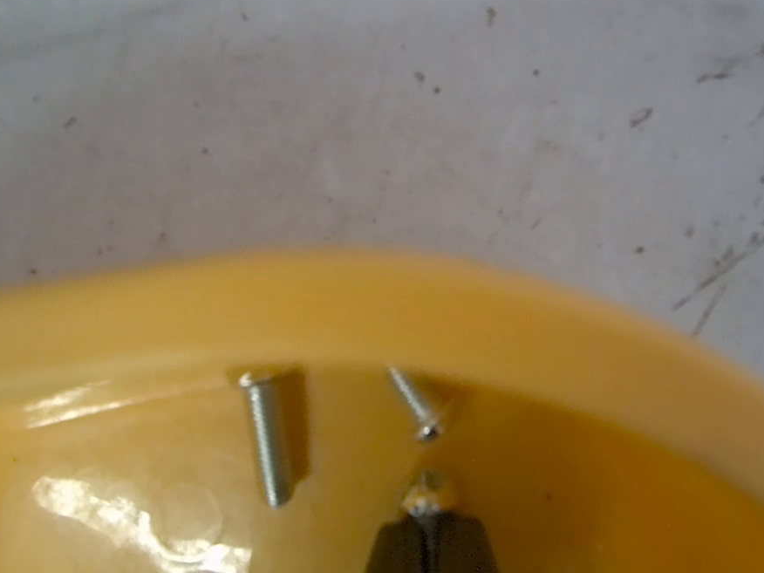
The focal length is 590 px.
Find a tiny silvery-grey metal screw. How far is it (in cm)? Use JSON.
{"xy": [257, 385], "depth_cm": 9.6}
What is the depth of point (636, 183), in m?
0.100
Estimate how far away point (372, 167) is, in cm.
9.8
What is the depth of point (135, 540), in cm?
9.9
